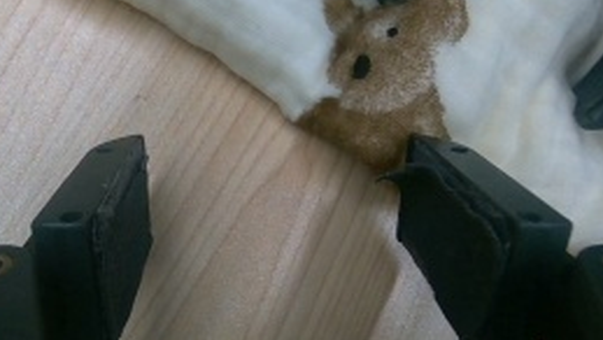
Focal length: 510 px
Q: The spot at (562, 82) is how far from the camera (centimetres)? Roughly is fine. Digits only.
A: 11
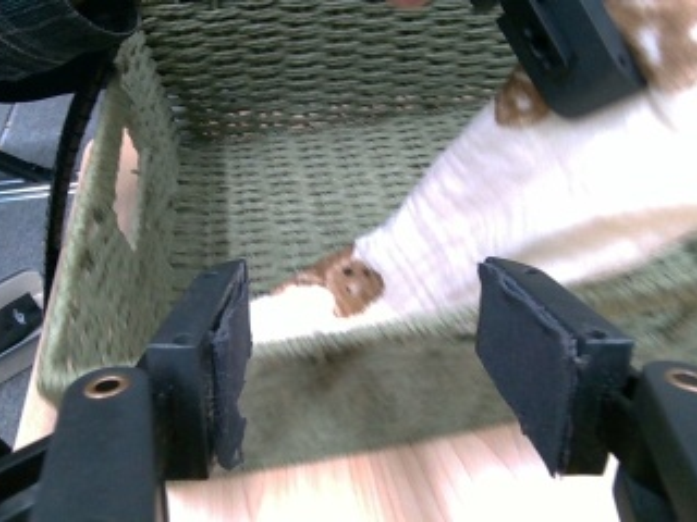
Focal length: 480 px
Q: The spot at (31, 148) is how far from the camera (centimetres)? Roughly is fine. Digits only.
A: 131
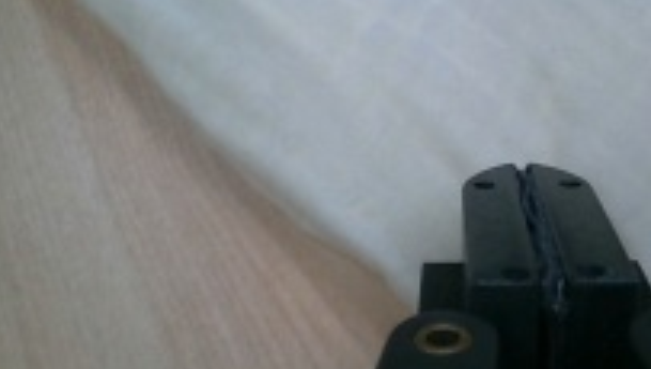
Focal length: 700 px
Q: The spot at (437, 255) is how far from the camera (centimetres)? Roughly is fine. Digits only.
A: 10
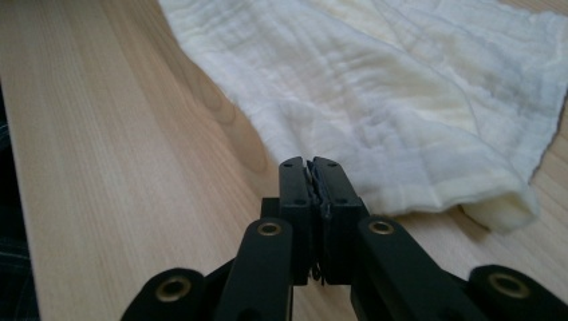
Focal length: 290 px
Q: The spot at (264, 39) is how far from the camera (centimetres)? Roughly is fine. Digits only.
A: 18
